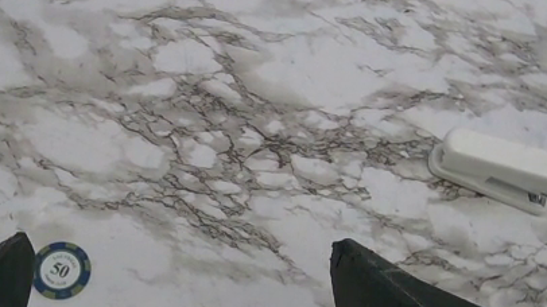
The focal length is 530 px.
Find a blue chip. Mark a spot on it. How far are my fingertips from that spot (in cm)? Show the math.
Where the fingertips would meet: pixel (180, 252), depth ≈ 14.9 cm
Blue chip: pixel (62, 265), depth ≈ 35.6 cm
Ahead = object depth - fingertip depth = 35.6 - 14.9 = 20.7 cm
Right of the fingertips ≈ -8.8 cm
Down from the fingertips ≈ 3.6 cm
Total distance = √(ahead² + right² + down²) = √(20.7² + (-8.8)² + 3.6²) = 22.8 cm
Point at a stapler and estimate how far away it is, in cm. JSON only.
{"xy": [520, 175], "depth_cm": 39.7}
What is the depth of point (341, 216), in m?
0.41
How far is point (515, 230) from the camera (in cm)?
42.0
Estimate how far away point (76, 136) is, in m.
0.41
